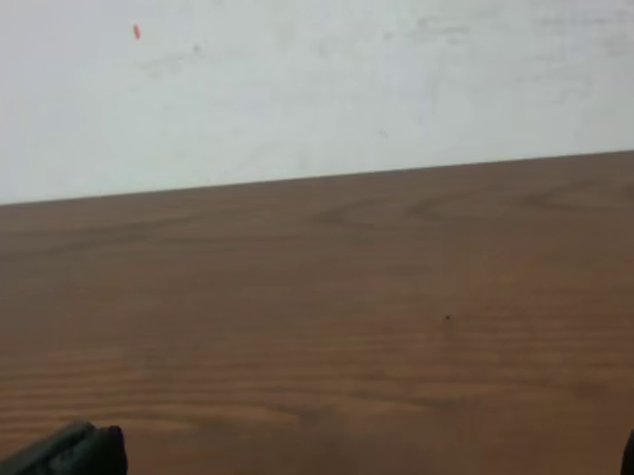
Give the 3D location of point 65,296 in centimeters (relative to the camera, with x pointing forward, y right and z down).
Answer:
(47.3, -20.2, 4.8)

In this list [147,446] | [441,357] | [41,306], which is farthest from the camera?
[41,306]

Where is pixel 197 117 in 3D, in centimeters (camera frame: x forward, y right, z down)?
(60.1, -12.3, -12.5)

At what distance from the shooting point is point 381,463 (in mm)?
284

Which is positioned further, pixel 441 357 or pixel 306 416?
pixel 441 357

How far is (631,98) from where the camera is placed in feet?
1.831

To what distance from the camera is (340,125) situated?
1.949 ft

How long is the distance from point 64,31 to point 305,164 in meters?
0.264

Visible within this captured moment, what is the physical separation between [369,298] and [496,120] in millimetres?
282

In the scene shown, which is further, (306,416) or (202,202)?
(202,202)

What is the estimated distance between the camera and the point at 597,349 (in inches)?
13.05

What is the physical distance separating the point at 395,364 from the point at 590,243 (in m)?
0.210

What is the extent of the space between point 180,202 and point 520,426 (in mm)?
431

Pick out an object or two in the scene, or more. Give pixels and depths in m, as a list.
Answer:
- white wall (375, 53): 0.558 m

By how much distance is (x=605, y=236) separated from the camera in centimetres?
44.3

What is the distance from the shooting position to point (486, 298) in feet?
1.291

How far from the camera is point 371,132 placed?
0.596 m

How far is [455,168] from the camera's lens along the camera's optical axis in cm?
59.8
